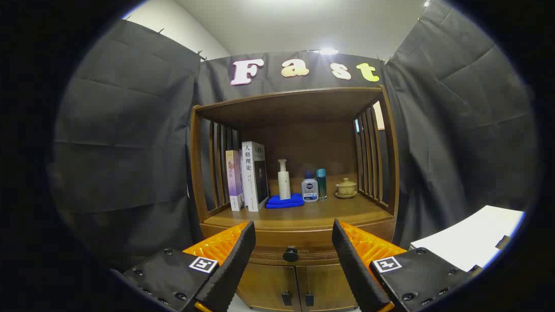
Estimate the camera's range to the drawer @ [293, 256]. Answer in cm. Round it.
Around 29cm.
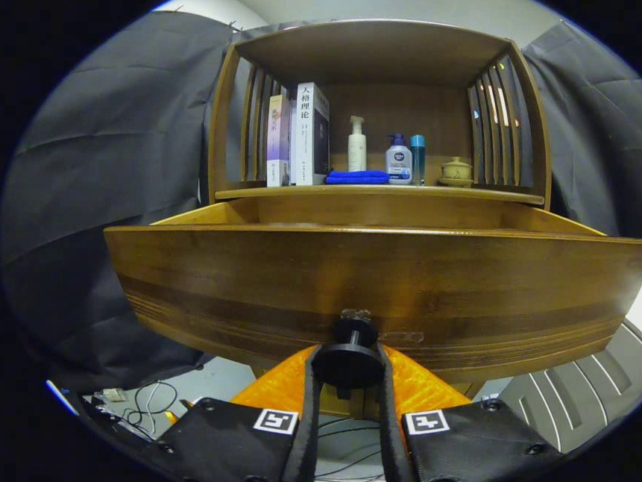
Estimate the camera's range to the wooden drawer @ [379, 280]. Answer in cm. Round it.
Around 13cm.
